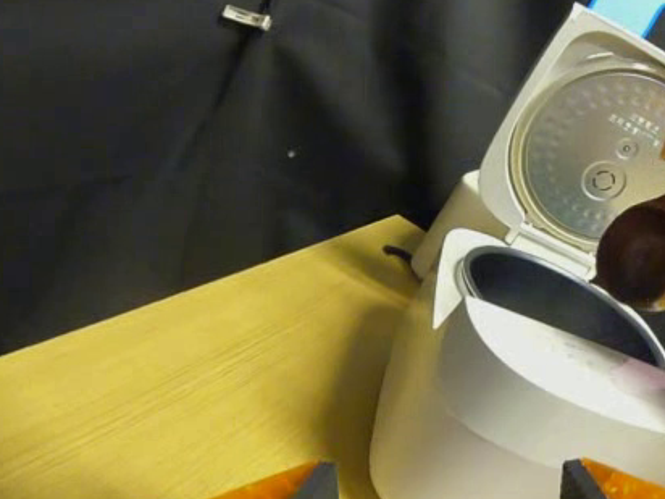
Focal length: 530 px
Depth reading at the dark inner pot @ (x=559, y=301) (m)? Answer in JSON. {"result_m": 0.465}
Is distance camera to the white rice cooker @ (x=525, y=401) smaller than 0.1 m? Answer in JSON. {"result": false}
which is deeper the surface at (x=444, y=431) or the surface at (x=386, y=231)
Answer in JSON. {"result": "surface at (x=386, y=231)"}
